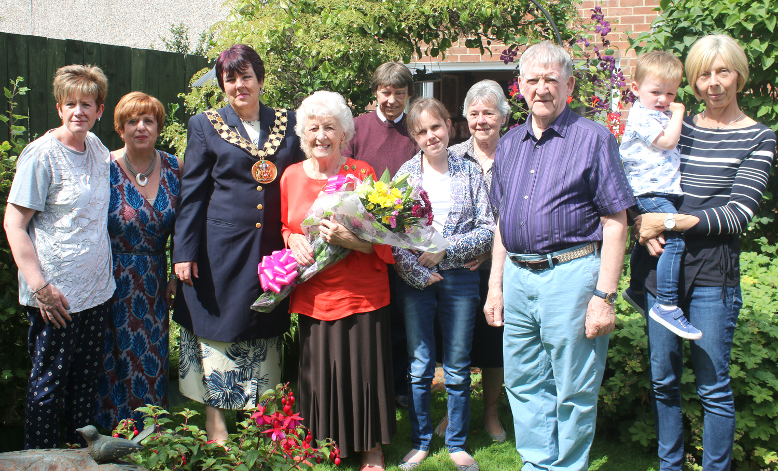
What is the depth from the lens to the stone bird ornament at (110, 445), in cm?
160.3
